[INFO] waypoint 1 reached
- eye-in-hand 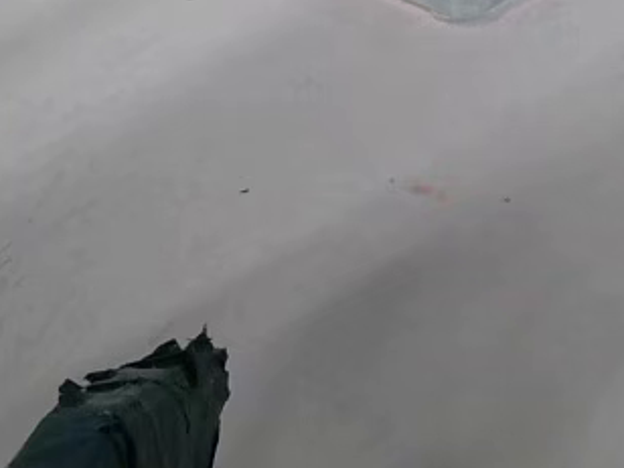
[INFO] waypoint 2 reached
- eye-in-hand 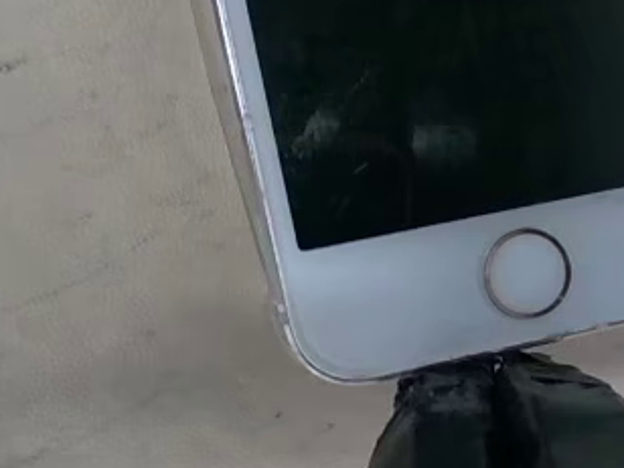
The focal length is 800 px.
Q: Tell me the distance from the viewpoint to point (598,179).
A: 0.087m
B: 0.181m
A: A
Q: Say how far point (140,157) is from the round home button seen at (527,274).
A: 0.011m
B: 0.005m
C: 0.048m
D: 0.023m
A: C
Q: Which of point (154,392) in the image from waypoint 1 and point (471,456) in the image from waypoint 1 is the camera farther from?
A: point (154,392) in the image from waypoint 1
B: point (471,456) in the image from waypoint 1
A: B
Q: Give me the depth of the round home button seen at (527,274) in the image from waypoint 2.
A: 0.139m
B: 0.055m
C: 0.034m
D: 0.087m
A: D
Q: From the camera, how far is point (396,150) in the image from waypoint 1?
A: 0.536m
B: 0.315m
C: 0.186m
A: C
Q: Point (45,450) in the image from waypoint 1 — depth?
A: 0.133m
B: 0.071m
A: B
